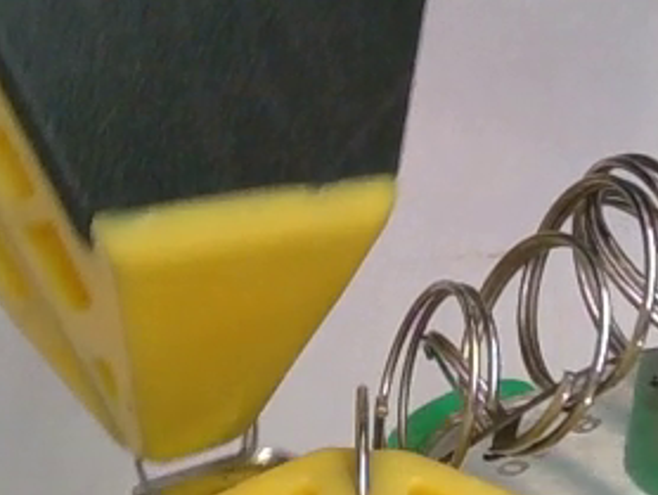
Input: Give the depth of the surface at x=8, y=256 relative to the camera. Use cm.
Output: 11.5 cm
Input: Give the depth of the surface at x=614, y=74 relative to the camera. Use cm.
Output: 45.1 cm
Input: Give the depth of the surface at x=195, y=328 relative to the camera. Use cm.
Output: 9.7 cm
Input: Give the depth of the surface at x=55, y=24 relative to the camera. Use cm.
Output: 8.2 cm
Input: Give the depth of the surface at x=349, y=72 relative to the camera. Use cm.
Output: 9.9 cm
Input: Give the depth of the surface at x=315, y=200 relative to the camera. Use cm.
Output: 9.6 cm
